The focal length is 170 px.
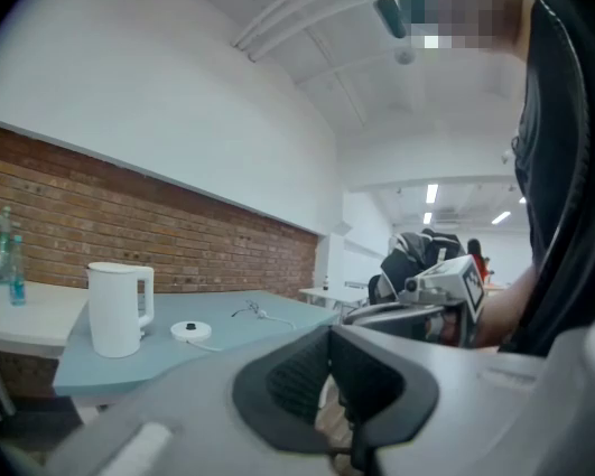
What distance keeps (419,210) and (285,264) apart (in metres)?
4.657

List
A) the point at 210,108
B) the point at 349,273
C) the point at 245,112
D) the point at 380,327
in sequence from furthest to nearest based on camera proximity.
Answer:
the point at 349,273
the point at 245,112
the point at 210,108
the point at 380,327

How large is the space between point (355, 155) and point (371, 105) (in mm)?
736

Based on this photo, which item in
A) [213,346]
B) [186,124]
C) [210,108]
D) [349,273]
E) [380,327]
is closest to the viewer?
[380,327]

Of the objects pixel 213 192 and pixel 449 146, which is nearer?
pixel 213 192

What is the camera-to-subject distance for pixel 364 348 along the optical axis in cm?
7.3

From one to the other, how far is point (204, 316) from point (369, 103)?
9.114 ft

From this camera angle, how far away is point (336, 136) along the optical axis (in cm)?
238.1

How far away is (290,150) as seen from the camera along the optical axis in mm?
1615

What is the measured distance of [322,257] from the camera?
215.7 cm

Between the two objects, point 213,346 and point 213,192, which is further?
point 213,192

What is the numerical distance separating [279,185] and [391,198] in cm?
356.5

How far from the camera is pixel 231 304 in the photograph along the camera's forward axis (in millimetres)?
940

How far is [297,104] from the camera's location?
1669 mm

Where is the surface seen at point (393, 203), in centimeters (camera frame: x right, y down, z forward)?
(262.5, -98.1, 414.0)

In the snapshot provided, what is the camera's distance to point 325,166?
2130 mm

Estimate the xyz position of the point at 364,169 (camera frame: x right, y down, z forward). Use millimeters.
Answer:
(863, -908, 2016)

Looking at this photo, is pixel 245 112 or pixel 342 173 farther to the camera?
pixel 342 173

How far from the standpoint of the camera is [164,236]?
914 mm

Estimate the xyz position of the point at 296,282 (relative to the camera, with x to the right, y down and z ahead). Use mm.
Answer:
(-18, 512, 1888)

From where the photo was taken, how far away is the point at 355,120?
2.032 m

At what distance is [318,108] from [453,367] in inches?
103.98

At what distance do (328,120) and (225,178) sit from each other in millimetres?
1893
